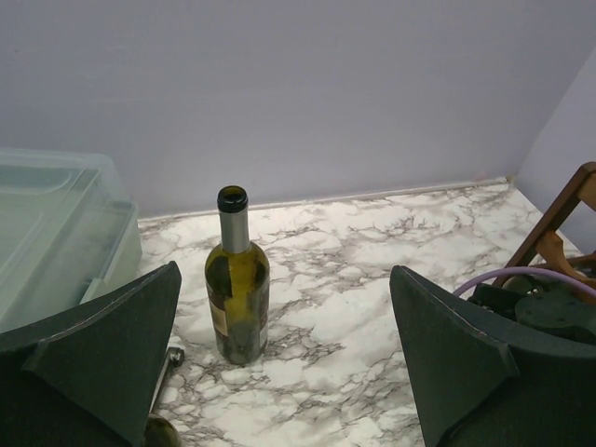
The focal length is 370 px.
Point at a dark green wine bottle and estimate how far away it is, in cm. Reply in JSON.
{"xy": [237, 265], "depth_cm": 38.9}
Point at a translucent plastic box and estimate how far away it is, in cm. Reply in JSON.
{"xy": [69, 230], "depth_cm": 42.2}
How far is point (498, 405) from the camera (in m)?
0.07
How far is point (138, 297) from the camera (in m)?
0.11
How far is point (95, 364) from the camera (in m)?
0.09
